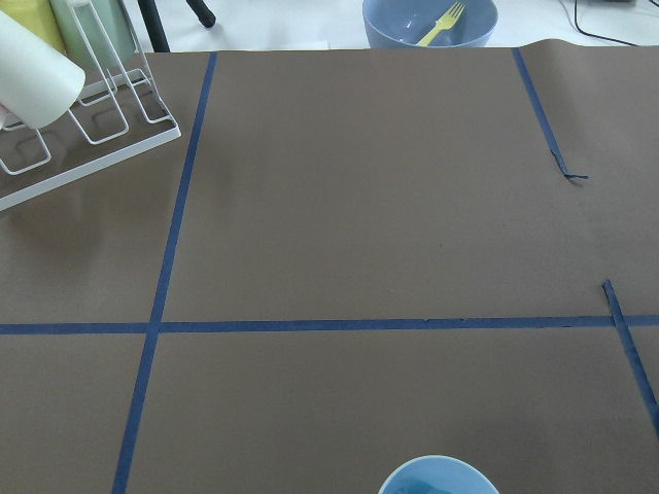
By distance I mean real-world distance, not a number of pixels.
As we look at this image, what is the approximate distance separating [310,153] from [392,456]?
1.048 feet

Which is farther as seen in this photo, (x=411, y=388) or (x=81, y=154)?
(x=81, y=154)

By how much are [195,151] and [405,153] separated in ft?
0.761

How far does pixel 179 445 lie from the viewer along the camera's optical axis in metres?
0.359

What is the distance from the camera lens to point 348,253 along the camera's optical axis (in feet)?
1.488

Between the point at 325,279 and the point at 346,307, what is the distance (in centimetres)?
3.4

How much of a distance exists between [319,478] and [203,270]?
208 mm

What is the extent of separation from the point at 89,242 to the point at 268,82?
0.943 feet

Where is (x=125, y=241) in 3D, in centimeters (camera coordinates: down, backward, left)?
(-0.8, -46.4, 19.9)

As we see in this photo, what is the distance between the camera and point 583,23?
836 millimetres

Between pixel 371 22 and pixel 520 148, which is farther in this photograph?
pixel 371 22

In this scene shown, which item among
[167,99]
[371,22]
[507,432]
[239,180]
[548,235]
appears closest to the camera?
[507,432]

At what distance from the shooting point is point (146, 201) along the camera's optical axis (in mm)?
492

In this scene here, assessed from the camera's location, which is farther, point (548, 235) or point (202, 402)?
point (548, 235)

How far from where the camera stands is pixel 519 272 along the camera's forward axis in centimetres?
44.0

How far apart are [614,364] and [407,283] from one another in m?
0.180

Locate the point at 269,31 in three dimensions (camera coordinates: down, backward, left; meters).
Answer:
(-0.381, -0.834, 0.106)

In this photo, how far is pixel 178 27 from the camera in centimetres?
84.0

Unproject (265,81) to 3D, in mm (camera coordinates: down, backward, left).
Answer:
(-210, -598, 81)

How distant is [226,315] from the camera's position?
419 mm

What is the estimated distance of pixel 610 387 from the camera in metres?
0.380

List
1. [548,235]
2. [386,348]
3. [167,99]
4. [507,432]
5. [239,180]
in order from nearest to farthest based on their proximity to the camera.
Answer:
[507,432], [386,348], [548,235], [239,180], [167,99]

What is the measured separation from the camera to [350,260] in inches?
17.68
